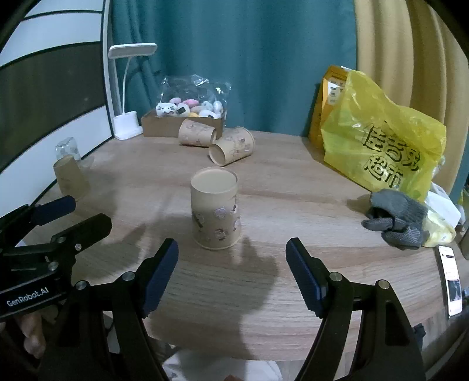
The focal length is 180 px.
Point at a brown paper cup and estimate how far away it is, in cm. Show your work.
Location: (198, 134)
Edge pixels: (193, 145), (200, 122)
Apparent size = sqrt((200 - 193)^2 + (145 - 122)^2) = 24 px
Real size: about 6.0 cm
Depth = focal length * real size / apparent size = 180 * 6.0 / 24 = 45.0 cm
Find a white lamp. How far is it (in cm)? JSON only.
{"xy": [126, 126], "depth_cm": 51.2}
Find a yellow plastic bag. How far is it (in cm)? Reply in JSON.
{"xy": [381, 143], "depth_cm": 28.9}
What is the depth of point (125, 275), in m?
0.07
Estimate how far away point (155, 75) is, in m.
0.47
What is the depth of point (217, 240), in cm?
20.9
